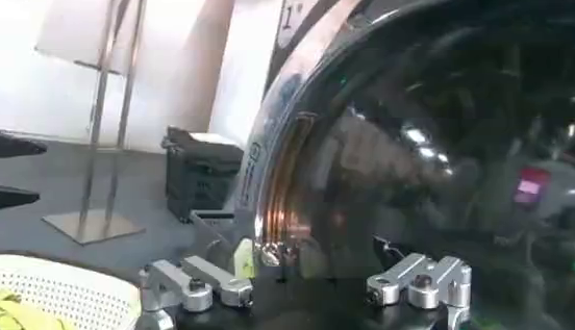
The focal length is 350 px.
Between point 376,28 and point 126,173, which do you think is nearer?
point 376,28

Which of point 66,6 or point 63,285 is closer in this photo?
point 63,285

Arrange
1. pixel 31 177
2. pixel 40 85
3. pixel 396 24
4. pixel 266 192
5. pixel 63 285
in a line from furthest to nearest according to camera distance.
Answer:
pixel 40 85
pixel 31 177
pixel 63 285
pixel 266 192
pixel 396 24

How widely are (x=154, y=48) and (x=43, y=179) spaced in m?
1.015

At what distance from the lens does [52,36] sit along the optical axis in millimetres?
1211

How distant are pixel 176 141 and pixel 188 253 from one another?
58.6 cm

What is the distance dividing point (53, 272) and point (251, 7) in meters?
1.763

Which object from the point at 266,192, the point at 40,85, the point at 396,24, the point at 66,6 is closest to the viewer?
the point at 396,24

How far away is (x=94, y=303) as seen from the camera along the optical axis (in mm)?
735

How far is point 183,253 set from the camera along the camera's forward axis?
1.411 meters

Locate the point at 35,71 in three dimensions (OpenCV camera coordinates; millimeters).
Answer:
(-1975, -734, 2660)

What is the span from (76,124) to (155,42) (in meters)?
1.855

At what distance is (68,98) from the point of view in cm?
280.6

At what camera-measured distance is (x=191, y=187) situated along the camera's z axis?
1671mm

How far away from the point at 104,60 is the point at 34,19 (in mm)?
1907

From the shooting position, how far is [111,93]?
2757 millimetres

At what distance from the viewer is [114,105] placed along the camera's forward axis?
277.9 cm

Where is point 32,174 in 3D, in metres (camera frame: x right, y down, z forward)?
(-1.422, 0.052, 1.894)

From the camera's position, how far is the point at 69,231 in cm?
132.9

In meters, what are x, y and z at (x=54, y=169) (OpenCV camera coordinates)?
(-1.419, 0.025, 2.071)

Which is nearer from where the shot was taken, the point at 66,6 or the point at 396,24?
the point at 396,24

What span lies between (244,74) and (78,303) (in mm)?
1534

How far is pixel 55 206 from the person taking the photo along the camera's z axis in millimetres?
1549
